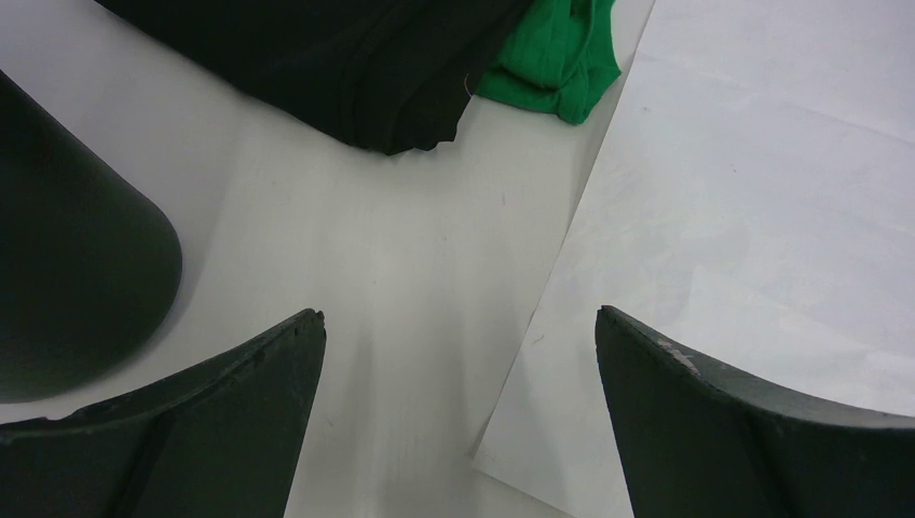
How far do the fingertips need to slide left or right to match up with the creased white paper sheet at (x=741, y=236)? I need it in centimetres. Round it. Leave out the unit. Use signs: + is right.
14
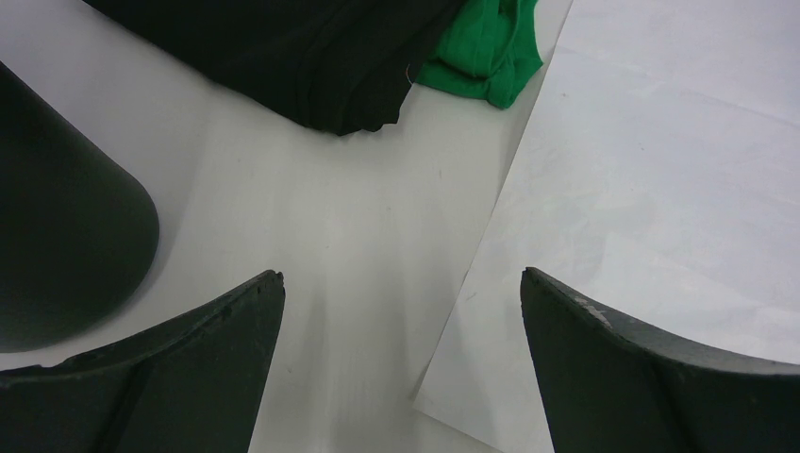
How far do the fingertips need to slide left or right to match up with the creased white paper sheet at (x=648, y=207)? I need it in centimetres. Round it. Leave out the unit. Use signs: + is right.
14
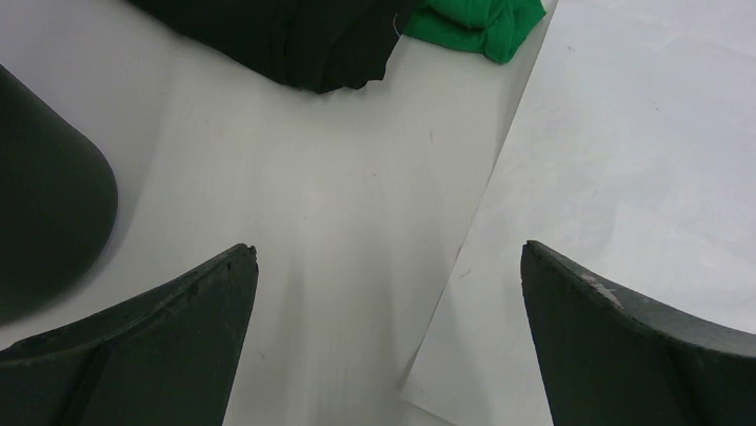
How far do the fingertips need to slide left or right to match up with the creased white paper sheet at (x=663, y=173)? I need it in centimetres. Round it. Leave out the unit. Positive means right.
14
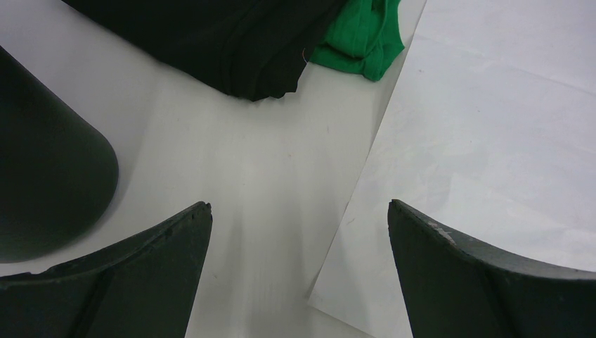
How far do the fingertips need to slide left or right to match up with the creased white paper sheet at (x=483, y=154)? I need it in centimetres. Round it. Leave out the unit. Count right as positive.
14
